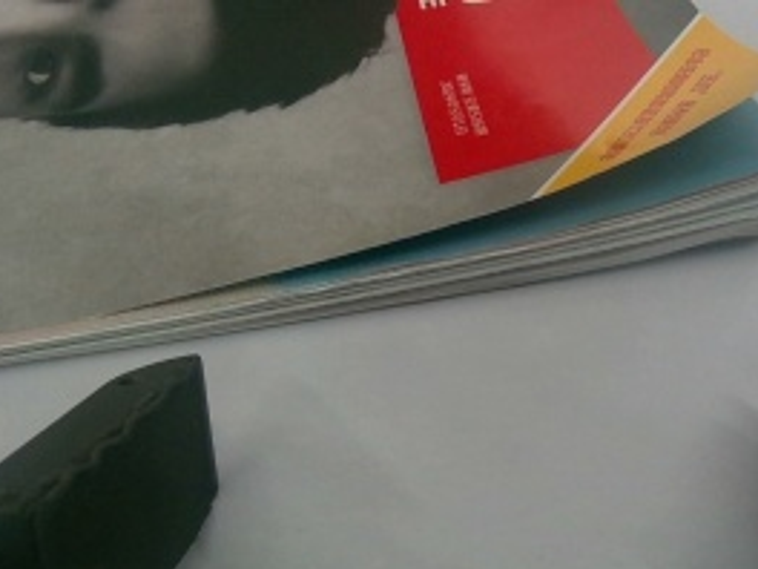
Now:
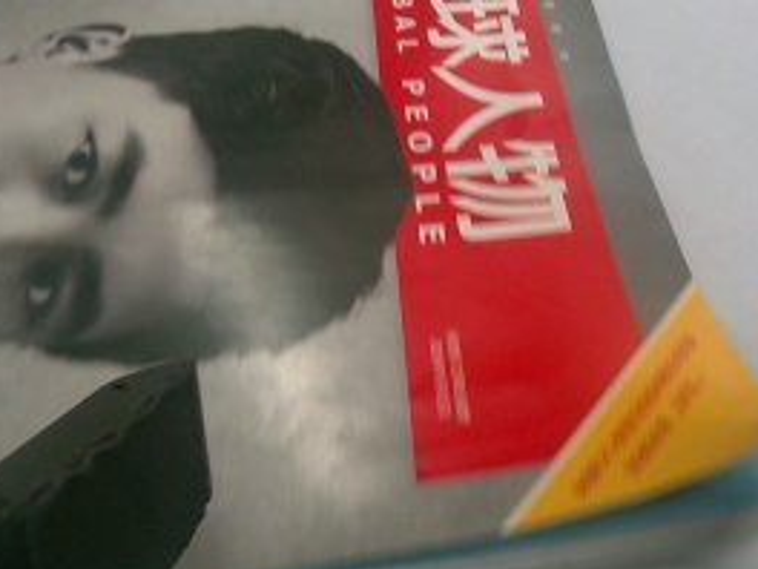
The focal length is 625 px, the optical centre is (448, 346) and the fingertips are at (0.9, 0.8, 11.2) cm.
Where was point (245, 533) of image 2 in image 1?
[268, 245]
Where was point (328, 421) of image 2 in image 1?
[343, 152]
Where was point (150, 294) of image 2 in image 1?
[151, 68]
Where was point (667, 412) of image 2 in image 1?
[687, 96]
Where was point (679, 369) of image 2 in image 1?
[694, 70]
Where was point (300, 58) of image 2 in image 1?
out of view
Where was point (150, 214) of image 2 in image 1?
[145, 3]
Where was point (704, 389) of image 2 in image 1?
[722, 75]
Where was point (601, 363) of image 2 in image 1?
[615, 83]
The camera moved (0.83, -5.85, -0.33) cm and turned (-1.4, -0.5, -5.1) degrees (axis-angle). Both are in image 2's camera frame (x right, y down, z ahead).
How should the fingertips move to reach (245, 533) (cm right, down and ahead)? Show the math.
In image 1: (268, 245)
Lens distortion: small
Without the rotation = (268, 245) rotated by (1.4, 0.5, 5.1) degrees = (283, 214)
Disparity in y = 214 − 533 = -319 px
Pixels from centre = 214 − 346 = -132 px
Depth = (focal length × move down − pixels from centre × move ahead) / disparity = (625 × (-5.85) − (-132) × (-0.33)) / (-319) = (-3656.25 − 43.56) / (-319) = -3699.81 / (-319) = 11.6 cm
Right of the camera = (x − centre x) × depth / focal length = (245 − 448) × 11.6 / 625 = -3.8 cm
Down from the camera = (y − centre y) × depth / focal length = (533 − 346) × 11.6 / 625 = 3.5 cm
Offset = (right, down, depth) − fingertips = (-3.8, 3.5, 11.6) − (0.9, 0.8, 11.2) = (-4.7, 2.7, 0.4) cm
If I closed now, would that point be between the fingertips? no
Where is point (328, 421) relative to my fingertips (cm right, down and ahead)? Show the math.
In image 1: (343, 152)
Lens distortion: small
Without the rotation = (343, 152) rotated by (1.4, 0.5, 5.1) degrees = (366, 127)
Disparity in y = 127 − 421 = -294 px
Pixels from centre = 127 − 346 = -219 px
Depth = (focal length × move down − pixels from centre × move ahead) / disparity = (625 × (-5.85) − (-219) × (-0.33)) / (-294) = (-3656.25 − 72.27) / (-294) = -3728.52 / (-294) = 12.7 cm
Right of the camera = (x − centre x) × depth / focal length = (328 − 448) × 12.7 / 625 = -2.4 cm
Down from the camera = (y − centre y) × depth / focal length = (421 − 346) × 12.7 / 625 = 1.5 cm
Offset = (right, down, depth) − fingertips = (-2.4, 1.5, 12.7) − (0.9, 0.8, 11.2) = (-3.3, 0.7, 1.5) cm
If I closed now, would that point be between the fingertips? maybe
